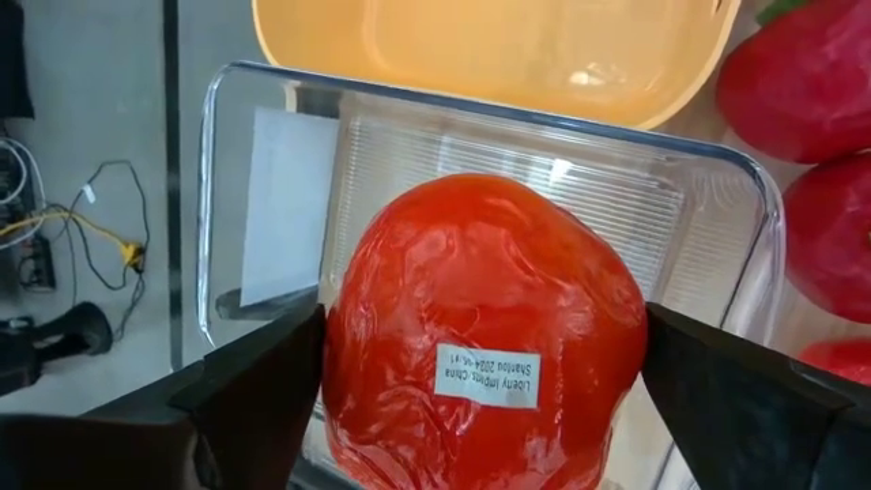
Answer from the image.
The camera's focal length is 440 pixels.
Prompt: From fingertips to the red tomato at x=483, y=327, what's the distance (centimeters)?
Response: About 2.8 cm.

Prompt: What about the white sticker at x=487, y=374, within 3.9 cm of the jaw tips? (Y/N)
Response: Y.

